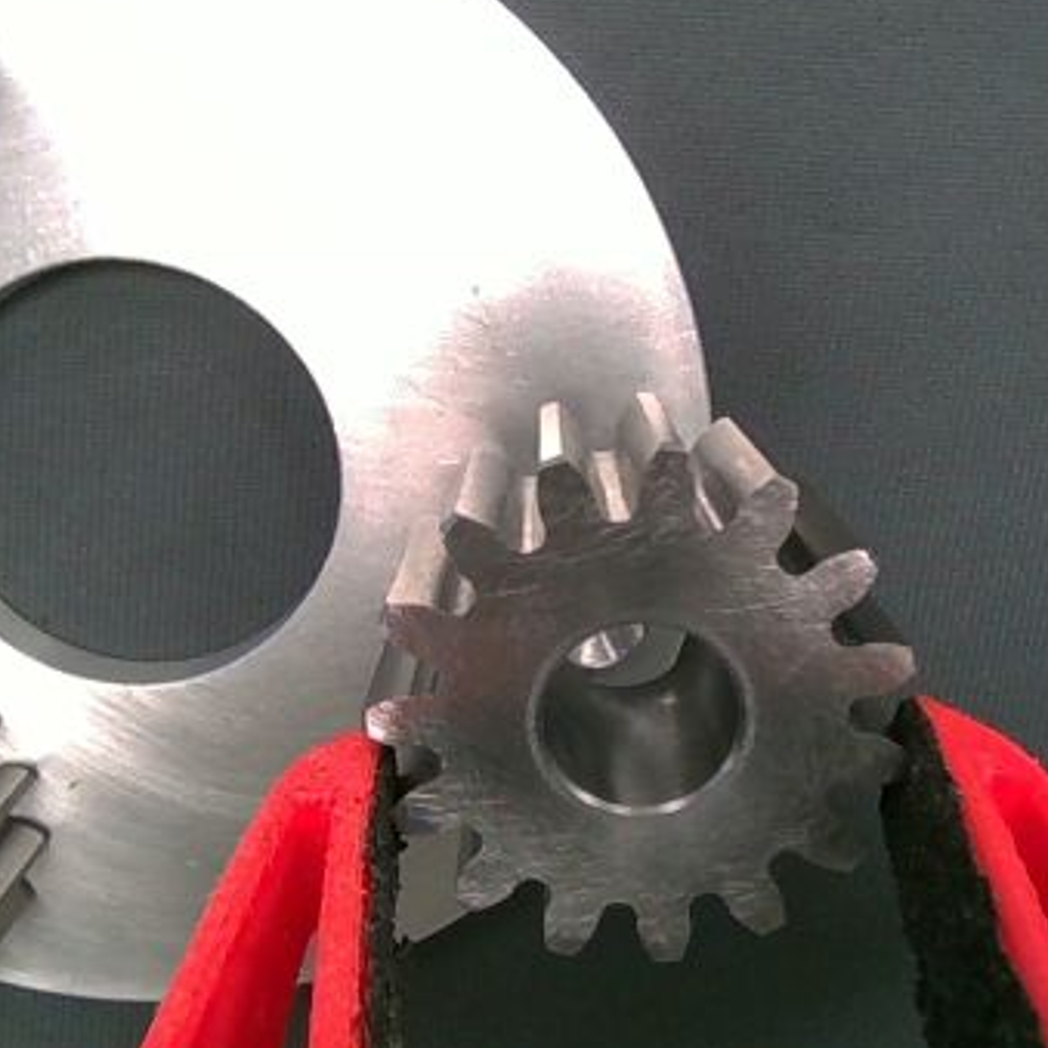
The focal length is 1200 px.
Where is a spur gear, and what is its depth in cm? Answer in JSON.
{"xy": [706, 666], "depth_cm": 9.4}
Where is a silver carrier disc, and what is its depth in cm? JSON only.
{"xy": [239, 91], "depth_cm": 12.8}
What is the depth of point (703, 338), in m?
0.141
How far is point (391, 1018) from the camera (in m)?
0.074
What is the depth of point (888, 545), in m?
0.147
